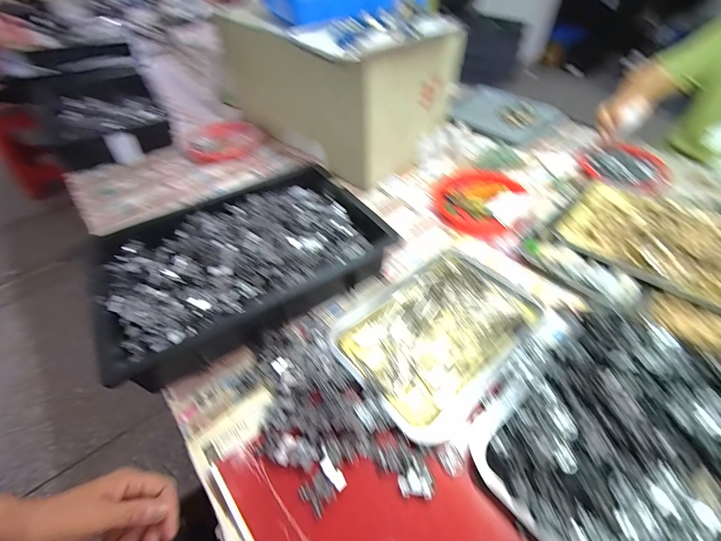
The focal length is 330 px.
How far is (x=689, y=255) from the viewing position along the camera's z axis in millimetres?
533

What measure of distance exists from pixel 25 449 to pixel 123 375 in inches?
47.61

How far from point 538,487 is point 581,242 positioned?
1.416 feet

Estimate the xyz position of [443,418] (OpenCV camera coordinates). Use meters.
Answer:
(0.105, 0.186, 0.419)

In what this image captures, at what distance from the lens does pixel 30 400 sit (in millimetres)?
1203

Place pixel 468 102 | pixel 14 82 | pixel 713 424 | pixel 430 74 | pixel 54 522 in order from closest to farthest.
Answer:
pixel 54 522 < pixel 713 424 < pixel 430 74 < pixel 468 102 < pixel 14 82

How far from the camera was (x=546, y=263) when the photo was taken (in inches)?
23.85

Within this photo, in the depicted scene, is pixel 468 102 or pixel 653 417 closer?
pixel 653 417

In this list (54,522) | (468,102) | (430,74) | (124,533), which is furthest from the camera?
(468,102)

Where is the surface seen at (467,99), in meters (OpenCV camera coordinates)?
(0.347, -0.554, 1.079)

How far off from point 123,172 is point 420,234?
0.828 metres

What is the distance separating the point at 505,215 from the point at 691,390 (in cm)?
39.7

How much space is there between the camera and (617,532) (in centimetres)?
34.5

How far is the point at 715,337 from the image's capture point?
48.3 cm

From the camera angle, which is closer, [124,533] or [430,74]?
[124,533]

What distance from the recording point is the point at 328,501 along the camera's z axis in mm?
368

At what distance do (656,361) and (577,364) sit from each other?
10.3cm

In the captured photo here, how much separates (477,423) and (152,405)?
120.6 centimetres

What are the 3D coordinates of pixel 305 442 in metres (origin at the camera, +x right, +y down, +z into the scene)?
(-0.067, 0.211, 0.407)

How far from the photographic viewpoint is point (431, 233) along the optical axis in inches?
27.40

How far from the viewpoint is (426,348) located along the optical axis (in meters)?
0.505

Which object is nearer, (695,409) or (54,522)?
(54,522)

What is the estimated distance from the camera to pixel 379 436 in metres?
0.402
